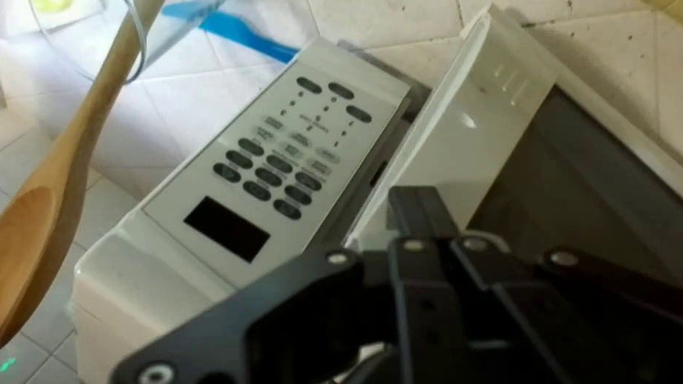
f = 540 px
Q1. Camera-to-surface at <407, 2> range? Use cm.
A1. ~36.3 centimeters

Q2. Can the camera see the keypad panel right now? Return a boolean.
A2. True

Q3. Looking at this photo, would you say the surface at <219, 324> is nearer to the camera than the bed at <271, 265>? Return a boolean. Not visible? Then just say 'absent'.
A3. absent

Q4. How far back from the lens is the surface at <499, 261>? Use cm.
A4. ~12.3 centimeters

